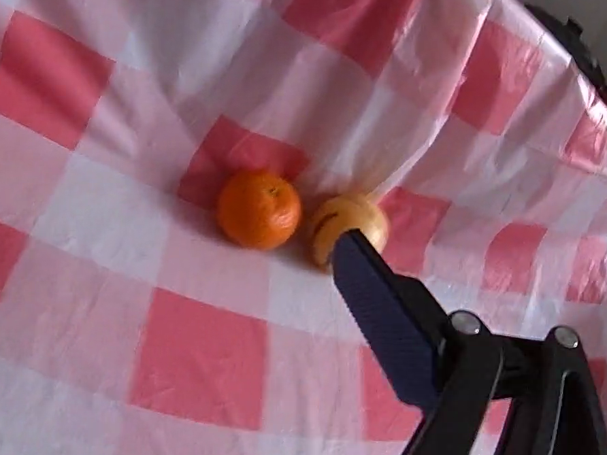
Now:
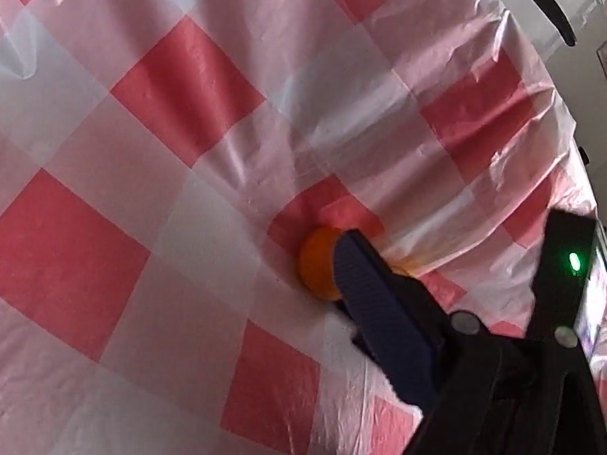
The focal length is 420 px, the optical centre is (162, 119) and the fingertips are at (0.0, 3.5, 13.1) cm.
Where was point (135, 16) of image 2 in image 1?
out of view
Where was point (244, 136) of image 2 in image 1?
[116, 104]
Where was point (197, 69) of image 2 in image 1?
[42, 54]
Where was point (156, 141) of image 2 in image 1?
[32, 133]
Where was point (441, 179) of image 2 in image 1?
[350, 85]
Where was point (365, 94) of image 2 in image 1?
[209, 22]
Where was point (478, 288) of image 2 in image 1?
[463, 196]
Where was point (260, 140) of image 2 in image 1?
[132, 103]
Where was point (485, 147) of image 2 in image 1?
[383, 31]
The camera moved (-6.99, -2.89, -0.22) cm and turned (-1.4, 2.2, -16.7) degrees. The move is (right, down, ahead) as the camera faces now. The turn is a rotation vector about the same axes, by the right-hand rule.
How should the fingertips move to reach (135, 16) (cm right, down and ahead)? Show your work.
In image 1: out of view, so can't triangulate
Depth: about 19.2 cm
Right of the camera = (x - centre x) * depth / focal length = (135 - 162) * 19.2 / 420 = -1.2 cm
Down from the camera = (y - centre y) * depth / focal length = (16 - 119) * 19.2 / 420 = -4.7 cm
Offset = (right, down, depth) - fingertips = (-1.2, -4.7, 19.2) - (0.0, 3.5, 13.1) = (-1.2, -8.2, 6.1) cm
Between the fingers? no
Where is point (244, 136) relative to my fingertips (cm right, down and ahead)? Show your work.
In image 1: (116, 104)
Lens distortion: small
Without the rotation = (116, 104) rotated by (1.4, -2.2, 16.7) degrees = (108, 79)
Disparity in x = 108 - 244 = -136 px
Pixels from centre = 108 - 162 = -54 px
Depth = (focal length * move right - pixels from centre * move ahead) / disparity = (420 * (-6.99) - (-54) * (-0.22)) / (-136) = (-2935.8 - 11.88) / (-136) = -2947.68 / (-136) = 21.7 cm
Right of the camera = (x - centre x) * depth / focal length = (244 - 162) * 21.7 / 420 = 4.2 cm
Down from the camera = (y - centre y) * depth / focal length = (136 - 119) * 21.7 / 420 = 0.9 cm
Offset = (right, down, depth) - fingertips = (4.2, 0.9, 21.7) - (0.0, 3.5, 13.1) = (4.2, -2.6, 8.6) cm
Between the fingers? no
